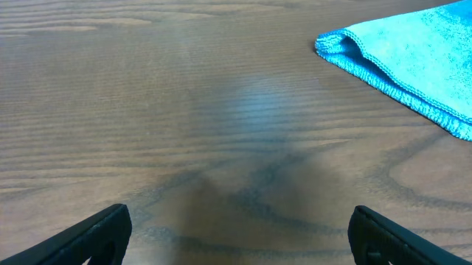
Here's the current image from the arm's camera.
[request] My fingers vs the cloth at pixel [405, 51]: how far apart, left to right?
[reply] Right: 17.1 cm
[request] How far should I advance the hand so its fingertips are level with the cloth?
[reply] 18.2 cm
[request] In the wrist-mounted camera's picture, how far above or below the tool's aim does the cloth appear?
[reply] Up: 4.0 cm
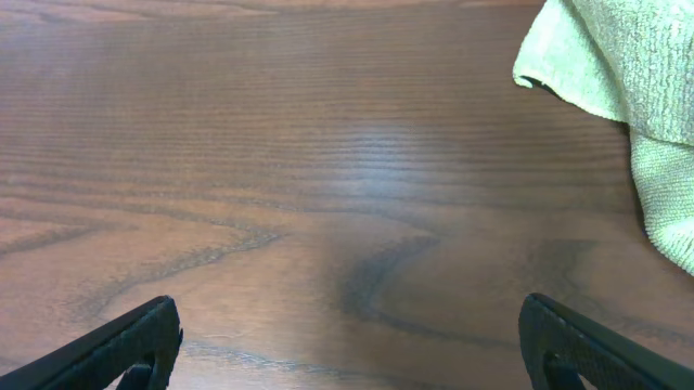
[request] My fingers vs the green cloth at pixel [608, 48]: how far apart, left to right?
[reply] Right: 13.9 cm
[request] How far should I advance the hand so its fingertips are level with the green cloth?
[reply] 12.9 cm
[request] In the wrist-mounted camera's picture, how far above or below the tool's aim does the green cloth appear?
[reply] Up: 6.5 cm
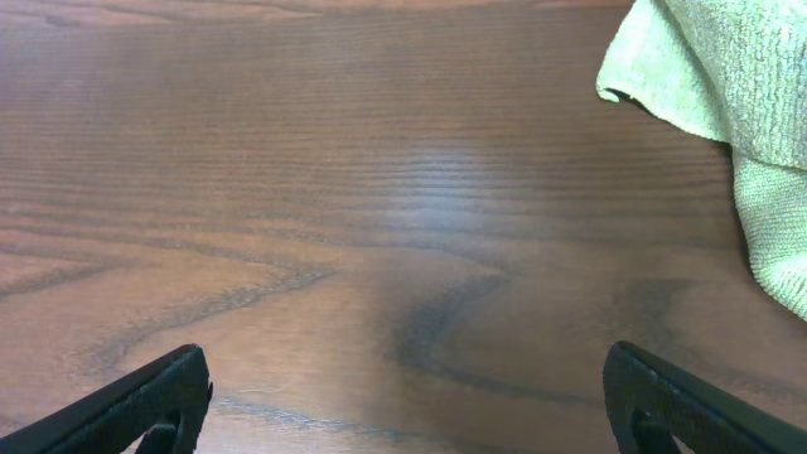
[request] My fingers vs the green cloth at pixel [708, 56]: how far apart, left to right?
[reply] Right: 13.9 cm
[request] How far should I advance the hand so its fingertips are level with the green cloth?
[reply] 12.9 cm
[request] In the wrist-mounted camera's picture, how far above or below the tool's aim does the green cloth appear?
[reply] Up: 6.5 cm
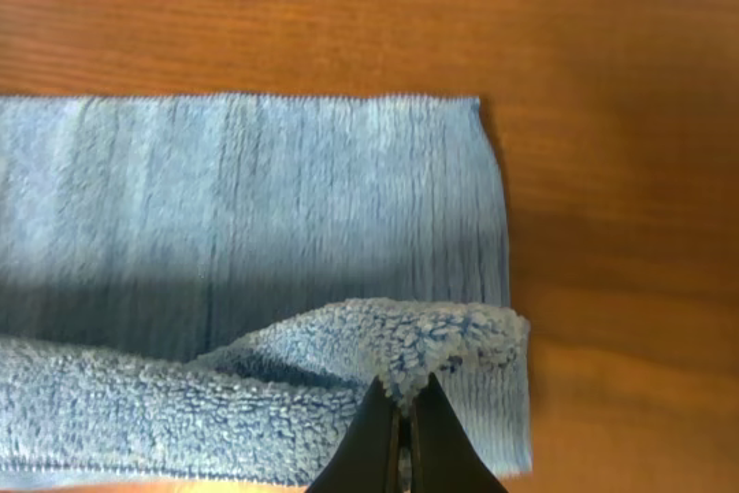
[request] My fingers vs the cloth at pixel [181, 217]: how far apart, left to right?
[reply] Left: 10.3 cm
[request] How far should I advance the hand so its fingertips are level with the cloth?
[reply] 12.2 cm
